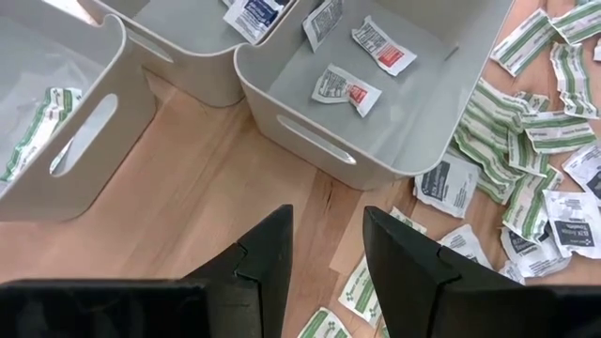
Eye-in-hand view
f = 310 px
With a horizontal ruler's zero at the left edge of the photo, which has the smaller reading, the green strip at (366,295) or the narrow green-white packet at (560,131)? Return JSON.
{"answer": "the green strip"}
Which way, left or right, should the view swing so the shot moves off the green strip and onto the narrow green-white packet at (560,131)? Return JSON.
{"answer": "right"}
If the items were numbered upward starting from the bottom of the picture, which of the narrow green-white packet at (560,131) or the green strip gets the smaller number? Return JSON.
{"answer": "the green strip"}
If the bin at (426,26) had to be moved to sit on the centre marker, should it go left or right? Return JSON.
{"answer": "left"}
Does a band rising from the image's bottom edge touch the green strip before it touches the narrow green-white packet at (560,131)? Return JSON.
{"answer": "yes"}
